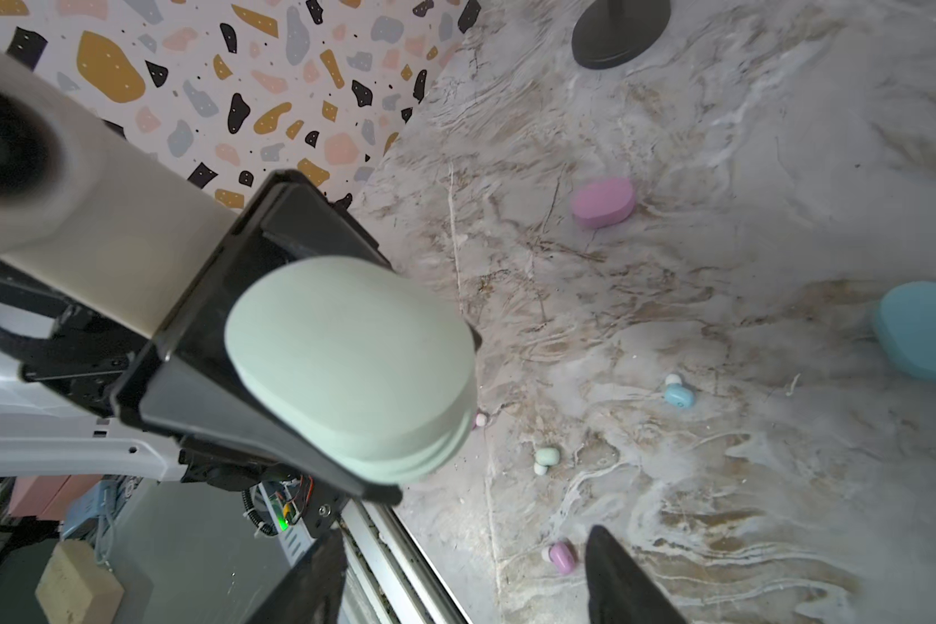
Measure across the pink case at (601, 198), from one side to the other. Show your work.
True size: about 4.7 cm
Edge pixels: (597, 180), (609, 225)
Size in pixels = sqrt((609 - 597)^2 + (225 - 180)^2) = 47 px
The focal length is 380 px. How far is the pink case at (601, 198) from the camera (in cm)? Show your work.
Distance = focal length * true size / size in pixels = 380 * 4.7 / 47 = 38.0 cm
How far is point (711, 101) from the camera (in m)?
0.39
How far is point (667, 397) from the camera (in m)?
0.31
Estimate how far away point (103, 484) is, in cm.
70.3
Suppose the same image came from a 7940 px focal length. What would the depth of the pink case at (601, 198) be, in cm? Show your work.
Distance = focal length * true size / size in pixels = 7940 * 4.7 / 47 = 794.0 cm
